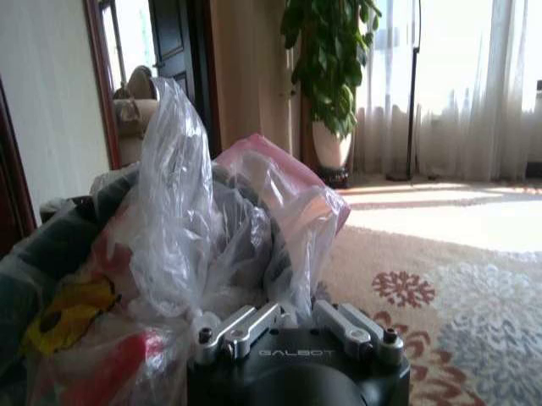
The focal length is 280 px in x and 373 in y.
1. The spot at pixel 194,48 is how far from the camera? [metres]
roughly 2.27m
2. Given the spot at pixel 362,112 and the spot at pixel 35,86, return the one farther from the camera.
the spot at pixel 362,112
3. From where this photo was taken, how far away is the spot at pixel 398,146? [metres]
roughly 2.51m
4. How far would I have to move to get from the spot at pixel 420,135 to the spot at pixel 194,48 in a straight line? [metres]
roughly 2.01m
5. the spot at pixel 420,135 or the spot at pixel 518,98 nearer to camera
the spot at pixel 518,98
